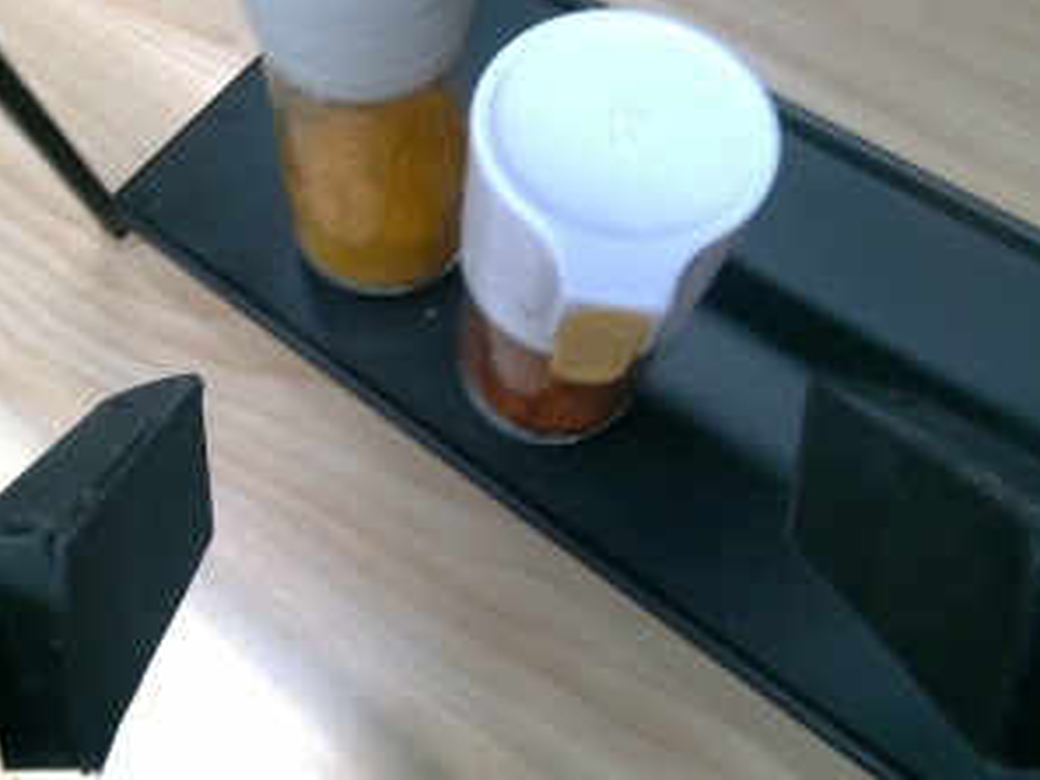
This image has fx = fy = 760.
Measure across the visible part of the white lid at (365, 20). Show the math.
Actual size ≈ 5.0 cm
Endpoints: (250, 20), (467, 20)
Size in the image = 467 − 250 = 217 px
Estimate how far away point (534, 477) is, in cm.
25.3
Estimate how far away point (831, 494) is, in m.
0.091
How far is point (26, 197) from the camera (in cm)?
31.6
